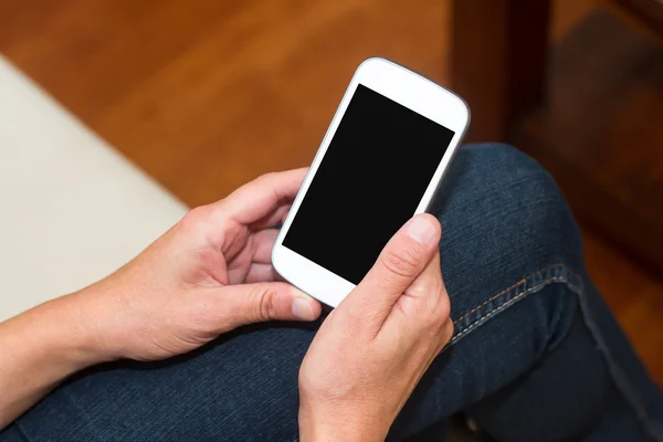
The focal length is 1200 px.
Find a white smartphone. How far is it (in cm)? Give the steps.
Pixel: (367, 178)
Opposite edges: (301, 288), (427, 81)
Apparent size = √((427 - 301)² + (288 - 81)²) = 242 px
Actual size ≈ 12.6 cm
Depth = focal length × actual size / apparent size = 1200 × 12.6 / 242 = 62.5 cm
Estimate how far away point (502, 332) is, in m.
0.645
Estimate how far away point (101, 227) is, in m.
0.694
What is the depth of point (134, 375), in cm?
63.0
